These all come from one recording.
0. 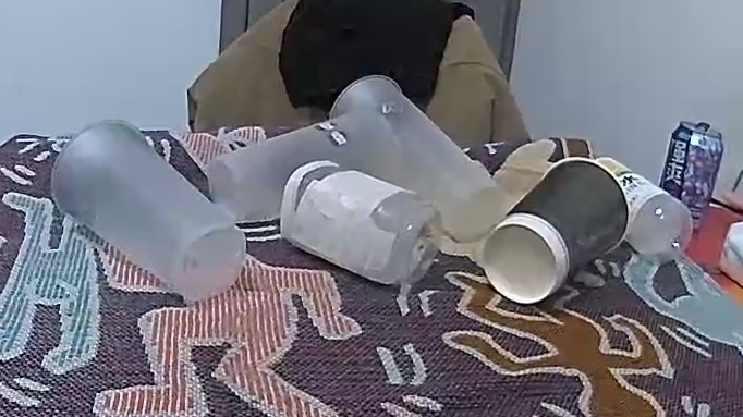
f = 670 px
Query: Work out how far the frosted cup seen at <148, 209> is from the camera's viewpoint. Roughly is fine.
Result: About 44cm.
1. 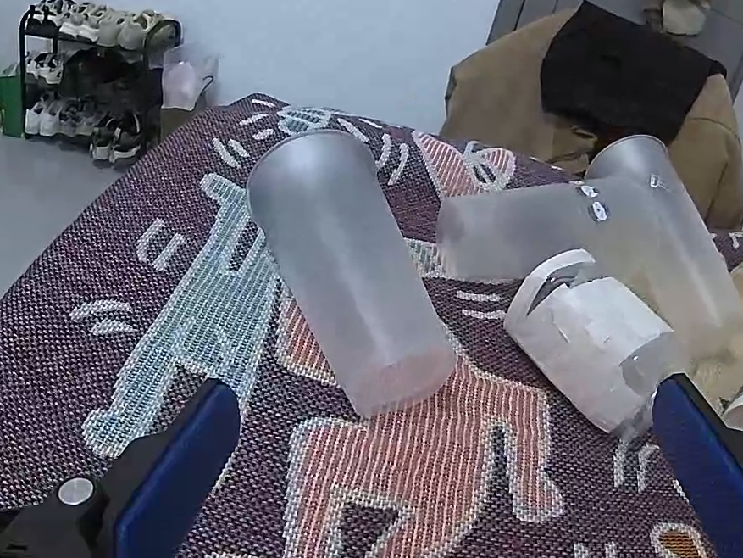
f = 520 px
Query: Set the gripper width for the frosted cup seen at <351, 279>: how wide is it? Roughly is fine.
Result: About 7cm.
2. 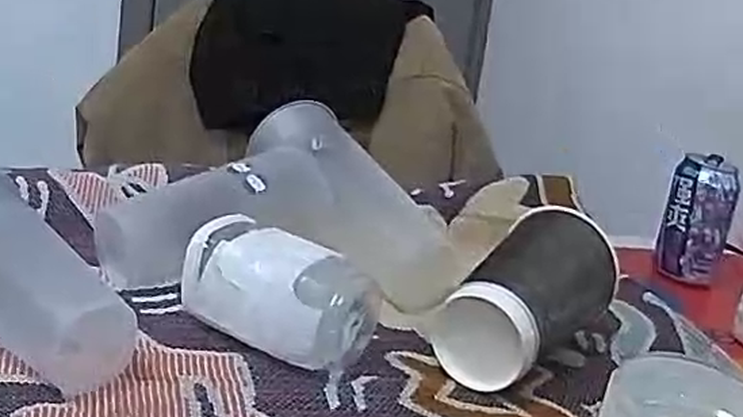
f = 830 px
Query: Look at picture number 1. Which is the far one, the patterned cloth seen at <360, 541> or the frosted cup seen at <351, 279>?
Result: The frosted cup.
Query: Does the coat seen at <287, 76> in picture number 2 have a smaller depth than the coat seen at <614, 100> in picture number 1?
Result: No.
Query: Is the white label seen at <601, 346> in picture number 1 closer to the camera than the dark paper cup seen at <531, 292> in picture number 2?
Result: Yes.
